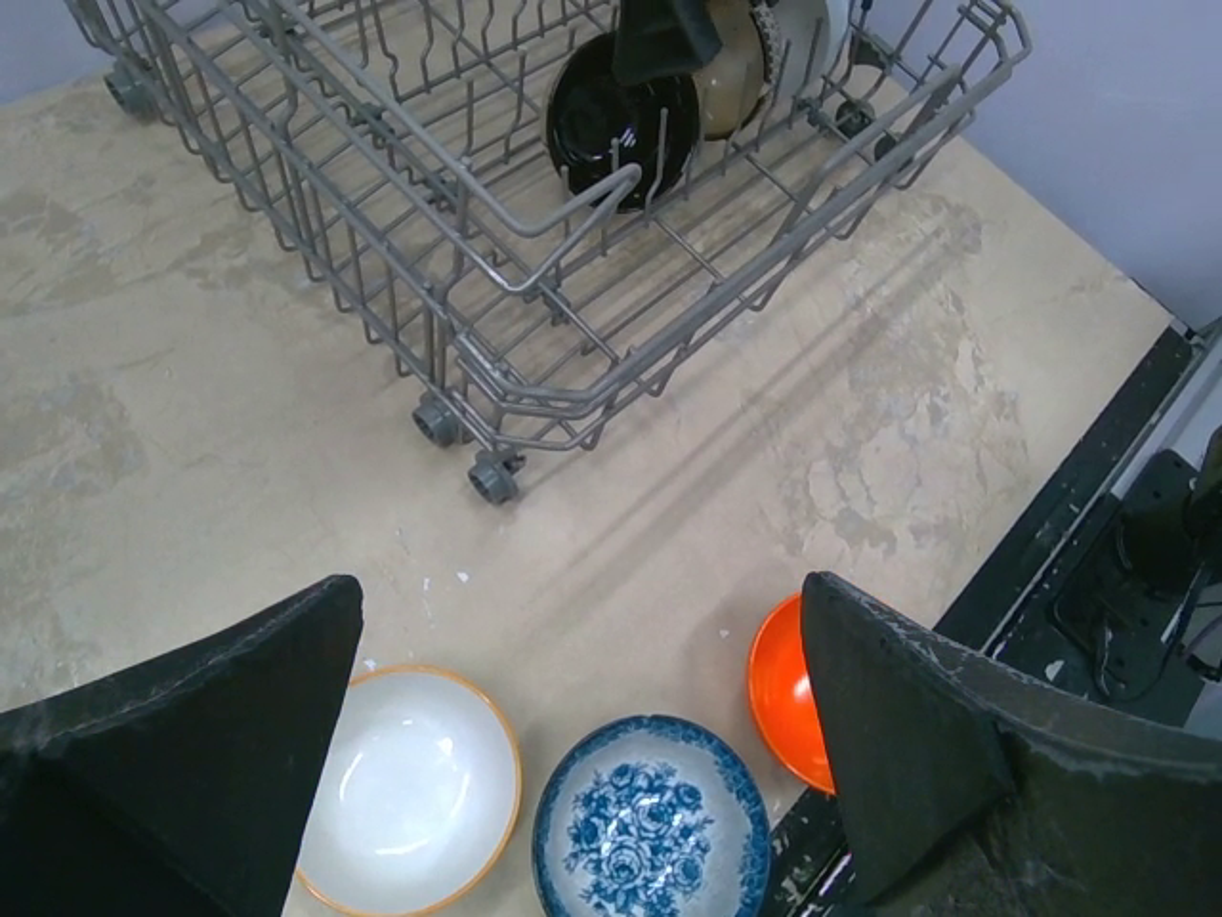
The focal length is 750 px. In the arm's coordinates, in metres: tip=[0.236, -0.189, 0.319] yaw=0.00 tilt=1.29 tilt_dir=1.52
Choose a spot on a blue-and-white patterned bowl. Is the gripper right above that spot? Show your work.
Blue-and-white patterned bowl: pixel (652, 822)
Going straight down, the gripper lands at: (509, 734)
Offset right in the image ≈ 0.083 m
Offset up in the image ≈ -0.039 m
Image right, in the arm's axes = (cos(yaw), sin(yaw)) = (cos(0.00), sin(0.00)) = (1.000, 0.000)
Image up, in the arm's axes = (-sin(yaw), cos(yaw)) = (0.000, 1.000)
Move = offset right × image right + offset up × image up = 0.083 × (1.000, 0.000) + (-0.039) × (0.000, 1.000) = (0.083, -0.039) m
Target = tip + move = (0.236, -0.189) + (0.083, -0.039) = (0.319, -0.228) m
Length of the move = √(0.083² + (-0.039)²) = 0.092 m
Lined up (within 0.02 m)? 0.092 ≥ 0.02, so no
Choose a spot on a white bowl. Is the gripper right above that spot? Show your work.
White bowl: pixel (417, 797)
Going straight down, the gripper lands at: (509, 734)
Offset right in the image ≈ -0.043 m
Offset up in the image ≈ -0.029 m
Image right, in the arm's axes = (cos(yaw), sin(yaw)) = (cos(0.00), sin(0.00)) = (1.000, 0.000)
Image up, in the arm's axes = (-sin(yaw), cos(yaw)) = (0.000, 1.000)
Move = offset right × image right + offset up × image up = -0.043 × (1.000, 0.000) + (-0.029) × (0.000, 1.000) = (-0.043, -0.029) m
Target = tip + move = (0.236, -0.189) + (-0.043, -0.029) = (0.193, -0.218) m
Length of the move = √((-0.043)² + (-0.029)²) = 0.052 m
Lined up (within 0.02 m)? 0.052 ≥ 0.02, so no
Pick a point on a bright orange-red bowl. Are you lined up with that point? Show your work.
Bright orange-red bowl: pixel (778, 682)
Going straight down, the gripper lands at: (509, 734)
Offset right in the image ≈ 0.156 m
Offset up in the image ≈ 0.035 m
Image right, in the arm's axes = (cos(yaw), sin(yaw)) = (cos(0.00), sin(0.00)) = (1.000, 0.000)
Image up, in the arm's axes = (-sin(yaw), cos(yaw)) = (0.000, 1.000)
Move = offset right × image right + offset up × image up = 0.156 × (1.000, 0.000) + 0.035 × (0.000, 1.000) = (0.156, 0.035) m
Target = tip + move = (0.236, -0.189) + (0.156, 0.035) = (0.392, -0.154) m
Length of the move = √(0.156² + 0.035²) = 0.160 m
Lined up (within 0.02 m)? 0.160 ≥ 0.02, so no
